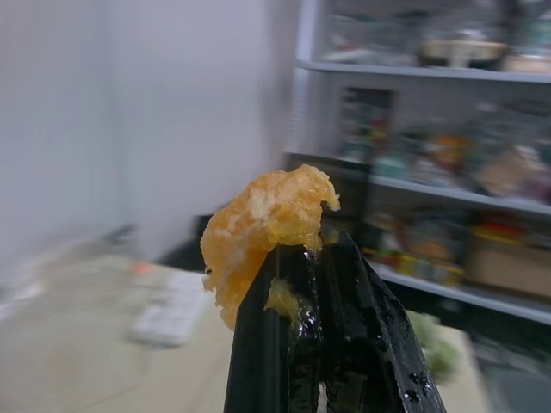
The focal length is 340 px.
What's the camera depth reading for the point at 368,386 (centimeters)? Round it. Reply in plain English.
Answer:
The point at 368,386 appears at a camera distance of 6 centimetres.
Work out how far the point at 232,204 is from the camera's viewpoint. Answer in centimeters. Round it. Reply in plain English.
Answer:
The scene depth at the point at 232,204 is 11 centimetres.
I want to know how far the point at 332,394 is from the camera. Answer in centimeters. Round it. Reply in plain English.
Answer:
The distance from the camera to the point at 332,394 is 6 centimetres.
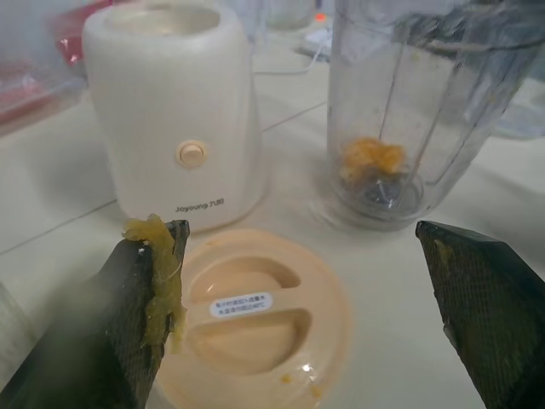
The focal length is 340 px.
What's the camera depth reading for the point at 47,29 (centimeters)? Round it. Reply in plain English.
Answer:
The point at 47,29 appears at a camera distance of 47 centimetres.
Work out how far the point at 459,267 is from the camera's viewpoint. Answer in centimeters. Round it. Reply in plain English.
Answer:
The scene depth at the point at 459,267 is 8 centimetres.
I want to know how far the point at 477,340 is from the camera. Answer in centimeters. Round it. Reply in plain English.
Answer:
The distance from the camera to the point at 477,340 is 7 centimetres.
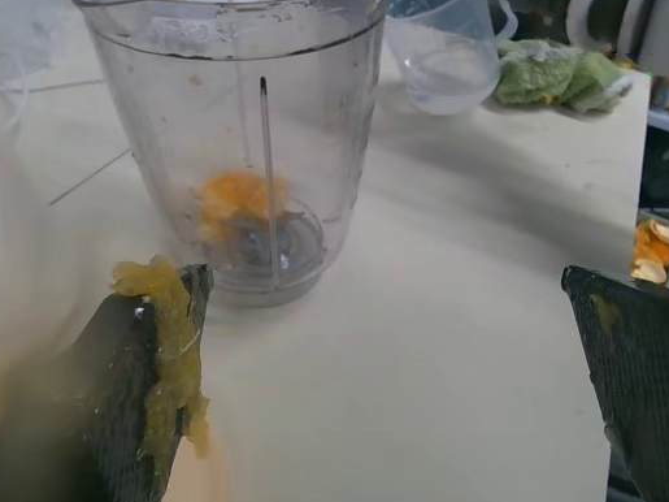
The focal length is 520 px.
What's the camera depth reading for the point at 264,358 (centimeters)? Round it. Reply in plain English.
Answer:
The point at 264,358 appears at a camera distance of 28 centimetres.
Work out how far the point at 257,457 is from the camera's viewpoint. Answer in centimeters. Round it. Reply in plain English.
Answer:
The scene depth at the point at 257,457 is 24 centimetres.
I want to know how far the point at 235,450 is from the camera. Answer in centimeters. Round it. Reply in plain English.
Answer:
The distance from the camera to the point at 235,450 is 24 centimetres.
